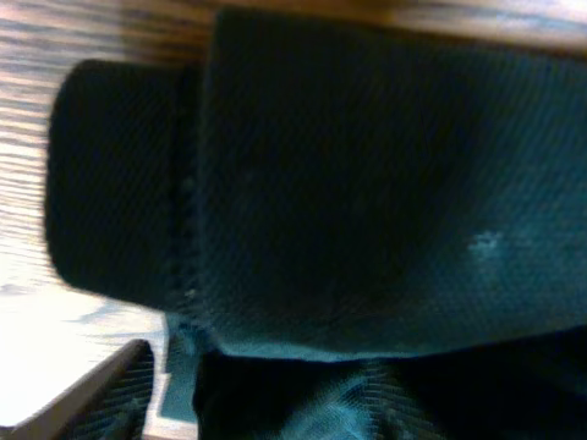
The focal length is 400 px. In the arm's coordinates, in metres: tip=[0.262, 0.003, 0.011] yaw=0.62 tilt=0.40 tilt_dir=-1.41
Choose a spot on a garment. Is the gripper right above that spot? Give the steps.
Garment: at (361, 194)
Going straight down, the gripper lands at: (274, 287)
Error right in the picture ≈ 0.014 m
Error up in the picture ≈ 0.053 m
Picture right, in the arm's axes = (cos(yaw), sin(yaw)) = (cos(0.62), sin(0.62)) = (0.814, 0.581)
Picture up, in the arm's axes = (-sin(yaw), cos(yaw)) = (-0.581, 0.814)
Move = error right × picture right + error up × picture up = 0.014 × (0.814, 0.581) + 0.053 × (-0.581, 0.814) = (-0.019, 0.051) m
Target = tip + move = (0.262, 0.003) + (-0.019, 0.051) = (0.243, 0.054) m
Length of the move = √((-0.019)² + 0.051²) = 0.054 m
Lined up (within 0.02 m)? 0.054 ≥ 0.02, so no
